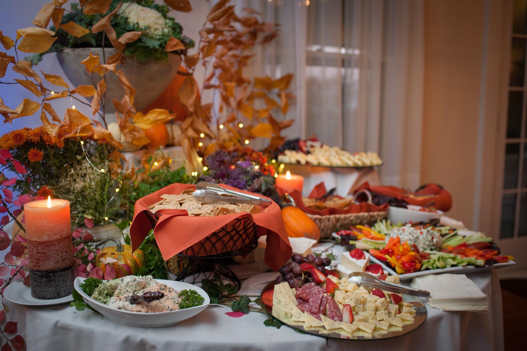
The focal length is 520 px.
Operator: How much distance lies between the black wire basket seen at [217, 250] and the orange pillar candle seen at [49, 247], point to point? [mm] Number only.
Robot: 365
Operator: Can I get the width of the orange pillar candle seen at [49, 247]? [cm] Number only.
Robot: 9.7
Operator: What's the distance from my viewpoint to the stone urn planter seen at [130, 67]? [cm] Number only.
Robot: 162.5
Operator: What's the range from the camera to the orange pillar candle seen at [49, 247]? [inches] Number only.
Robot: 44.8
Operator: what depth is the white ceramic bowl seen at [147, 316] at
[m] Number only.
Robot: 1.026
